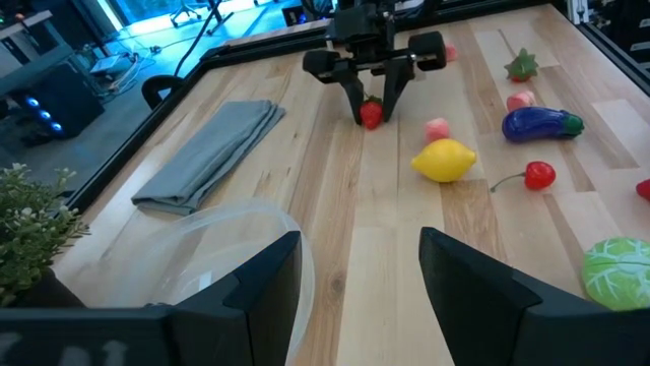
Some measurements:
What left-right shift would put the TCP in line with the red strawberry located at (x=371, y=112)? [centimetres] 4.6 cm to the right.
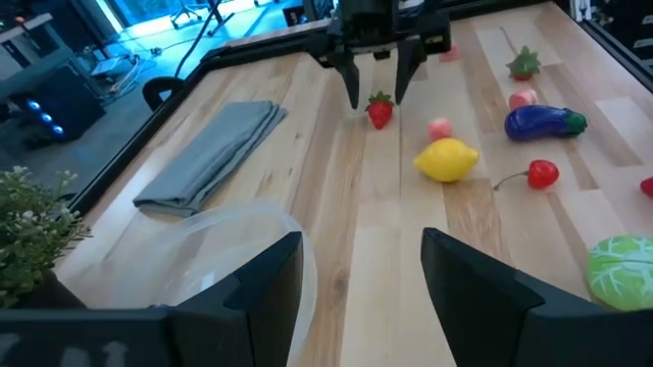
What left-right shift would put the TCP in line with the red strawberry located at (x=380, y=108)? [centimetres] 5.4 cm to the right.
